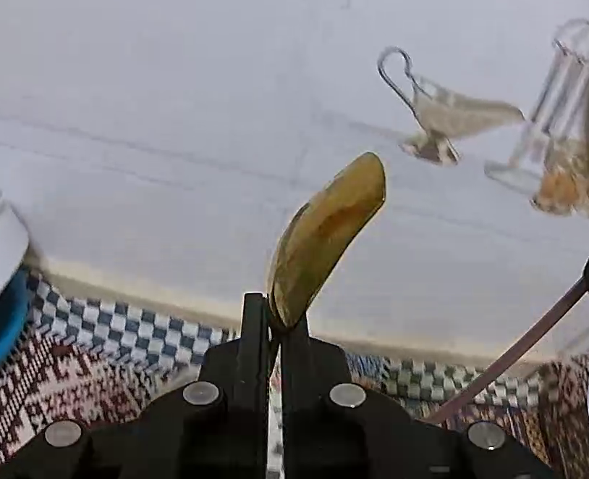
Find the depth of the spot at pixel (310, 156). Give it in cm. Number only.
35.2
Distance from camera: which is greater, the spot at pixel (516, 142) or the spot at pixel (391, 314)?
spot at pixel (391, 314)
How much distance separates the camera from the spot at pixel (192, 150) (cm)? Number only.
34.9
which one is more distant the spot at pixel (494, 218) or the spot at pixel (128, 442)
spot at pixel (494, 218)
What is the distance between the camera and the spot at pixel (475, 68) (cm)? Number only.
30.2
